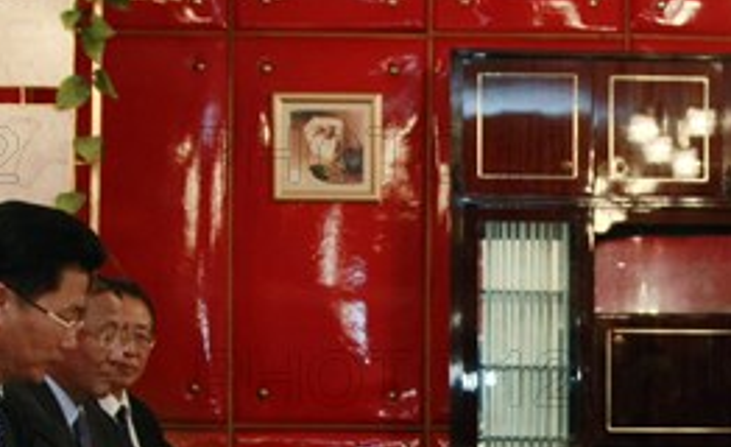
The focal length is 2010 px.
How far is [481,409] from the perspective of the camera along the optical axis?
294 inches

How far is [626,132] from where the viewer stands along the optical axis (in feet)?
24.4

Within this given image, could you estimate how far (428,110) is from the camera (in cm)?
807

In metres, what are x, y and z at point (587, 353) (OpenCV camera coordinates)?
(0.81, 0.48, 7.38)

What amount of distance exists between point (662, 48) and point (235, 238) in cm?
187

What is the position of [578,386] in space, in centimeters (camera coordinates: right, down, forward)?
(78, 60, 738)

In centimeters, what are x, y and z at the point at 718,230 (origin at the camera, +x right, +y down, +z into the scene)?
(134, 3, 761)

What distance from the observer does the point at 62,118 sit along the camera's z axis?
7.51 meters

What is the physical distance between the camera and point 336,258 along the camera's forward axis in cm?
805

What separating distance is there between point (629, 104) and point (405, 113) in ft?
3.42

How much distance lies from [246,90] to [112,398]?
2089 millimetres

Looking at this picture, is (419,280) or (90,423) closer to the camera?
(90,423)

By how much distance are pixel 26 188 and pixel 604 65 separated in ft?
7.14

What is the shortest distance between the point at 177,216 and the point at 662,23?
2.09m

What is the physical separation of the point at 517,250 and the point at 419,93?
2.98ft

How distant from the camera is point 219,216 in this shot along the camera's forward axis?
8.05 m

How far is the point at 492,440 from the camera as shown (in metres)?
7.49

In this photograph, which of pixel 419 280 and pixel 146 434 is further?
pixel 419 280

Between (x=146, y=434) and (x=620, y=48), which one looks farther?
(x=620, y=48)

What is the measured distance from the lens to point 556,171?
7409mm

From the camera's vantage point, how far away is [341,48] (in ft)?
26.5
